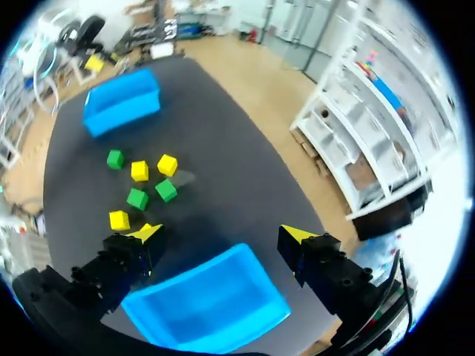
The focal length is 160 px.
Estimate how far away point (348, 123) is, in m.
0.923
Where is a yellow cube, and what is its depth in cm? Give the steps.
Pixel: (167, 165)
Endpoints: (163, 174), (171, 156)
Size in pixels = sqrt((171 - 163)**2 + (174 - 156)**2) = 20 px
Real size ~ 4.0 cm
Depth = focal length * real size / size in pixels = 160 * 4.0 / 20 = 32.0 cm
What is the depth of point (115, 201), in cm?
26.9
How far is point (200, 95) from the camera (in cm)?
45.3
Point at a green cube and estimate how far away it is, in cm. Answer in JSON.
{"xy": [137, 199], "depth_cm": 25.4}
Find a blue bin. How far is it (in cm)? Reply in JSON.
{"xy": [218, 305], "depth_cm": 21.1}
